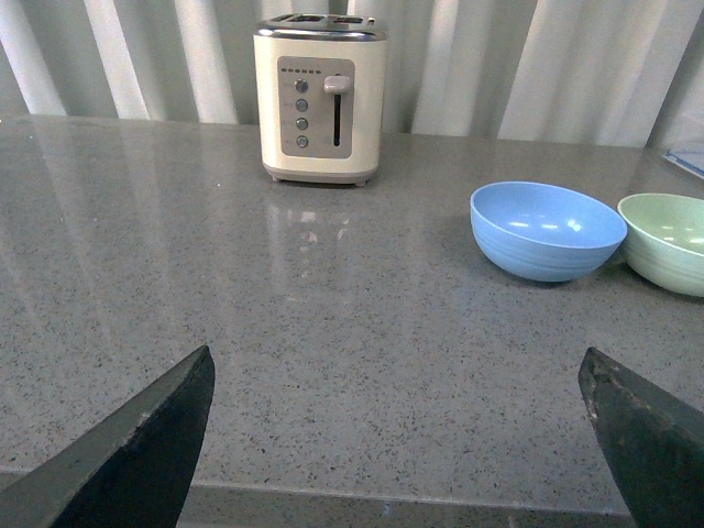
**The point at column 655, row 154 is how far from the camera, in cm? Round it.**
75 cm

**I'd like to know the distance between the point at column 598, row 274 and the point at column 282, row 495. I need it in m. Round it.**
0.35 m

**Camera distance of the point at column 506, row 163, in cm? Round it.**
68 cm

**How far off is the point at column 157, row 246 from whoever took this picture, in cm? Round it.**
43 cm

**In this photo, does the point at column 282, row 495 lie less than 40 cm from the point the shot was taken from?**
yes

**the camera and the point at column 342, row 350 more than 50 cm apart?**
no

